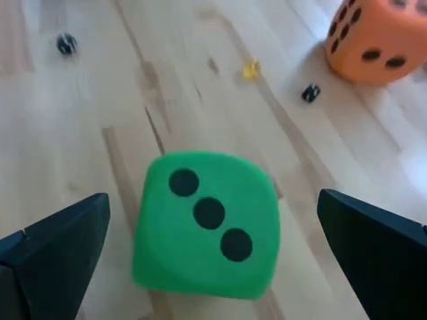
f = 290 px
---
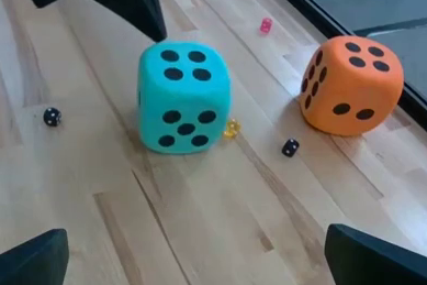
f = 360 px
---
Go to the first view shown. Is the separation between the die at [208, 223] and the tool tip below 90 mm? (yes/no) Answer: Yes.
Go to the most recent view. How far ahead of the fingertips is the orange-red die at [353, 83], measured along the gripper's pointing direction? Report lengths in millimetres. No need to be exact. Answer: 272 mm.
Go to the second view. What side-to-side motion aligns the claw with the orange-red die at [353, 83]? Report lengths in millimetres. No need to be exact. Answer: 169 mm right.
